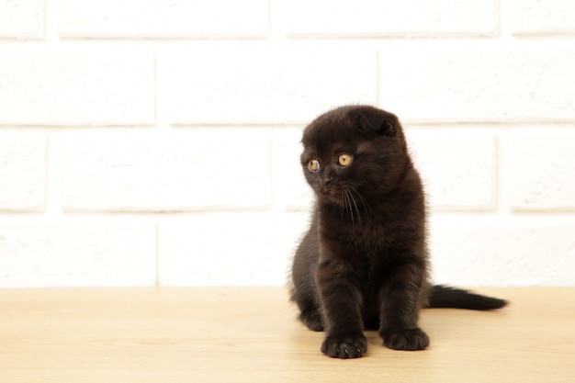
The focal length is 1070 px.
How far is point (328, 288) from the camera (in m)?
0.874
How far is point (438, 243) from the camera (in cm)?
116.7
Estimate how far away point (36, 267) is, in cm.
118.5
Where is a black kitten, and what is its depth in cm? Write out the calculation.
Position in the image: (366, 236)
Opposite edges: (349, 107), (388, 346)
Span in the image = sqrt((388 - 349)^2 + (346 - 107)^2) = 242 px
Physical span ≈ 20.0 cm
Depth = focal length * physical span / span in the image = 1070 * 20.0 / 242 = 88.4 cm
